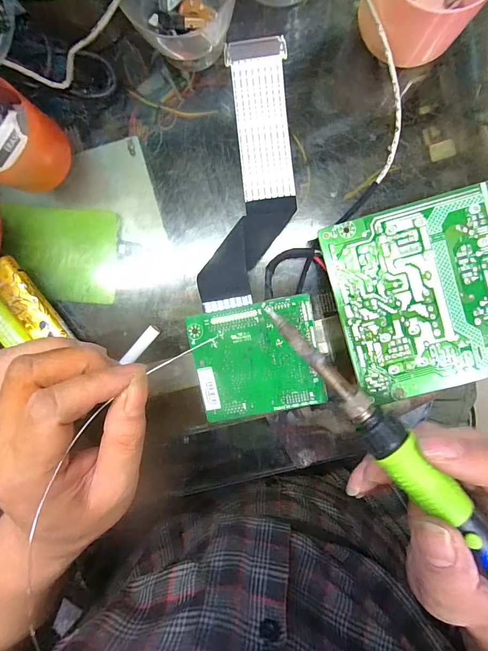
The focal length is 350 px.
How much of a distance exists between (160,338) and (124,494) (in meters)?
0.10

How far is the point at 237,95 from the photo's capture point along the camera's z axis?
0.22m

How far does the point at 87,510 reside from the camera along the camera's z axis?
0.620 ft

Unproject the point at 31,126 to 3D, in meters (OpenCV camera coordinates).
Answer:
(-0.116, -0.109, 0.193)

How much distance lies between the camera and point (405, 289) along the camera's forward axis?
0.691ft

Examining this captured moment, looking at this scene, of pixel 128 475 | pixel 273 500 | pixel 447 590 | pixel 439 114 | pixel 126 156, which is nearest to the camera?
pixel 447 590

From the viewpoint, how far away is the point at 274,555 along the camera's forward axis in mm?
264

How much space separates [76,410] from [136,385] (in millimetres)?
30

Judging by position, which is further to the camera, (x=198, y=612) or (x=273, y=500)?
(x=273, y=500)

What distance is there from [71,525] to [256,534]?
15.0cm

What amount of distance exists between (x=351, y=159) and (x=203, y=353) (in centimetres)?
15.8

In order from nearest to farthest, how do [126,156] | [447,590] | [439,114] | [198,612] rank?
[447,590] → [198,612] → [126,156] → [439,114]

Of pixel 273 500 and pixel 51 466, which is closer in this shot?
pixel 51 466

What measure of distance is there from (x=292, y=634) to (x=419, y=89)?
0.42 metres

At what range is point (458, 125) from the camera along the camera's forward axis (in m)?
0.29

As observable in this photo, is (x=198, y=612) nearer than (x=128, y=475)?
No

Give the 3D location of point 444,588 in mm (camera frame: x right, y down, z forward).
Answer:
(85, 111, 149)

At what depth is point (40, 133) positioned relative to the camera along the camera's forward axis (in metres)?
0.20

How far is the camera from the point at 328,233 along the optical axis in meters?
0.21

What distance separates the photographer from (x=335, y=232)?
0.695ft

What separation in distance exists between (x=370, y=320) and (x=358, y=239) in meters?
0.05

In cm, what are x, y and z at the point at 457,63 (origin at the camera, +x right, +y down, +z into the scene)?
(16.6, -20.3, 27.4)

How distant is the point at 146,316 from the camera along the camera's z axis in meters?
0.24
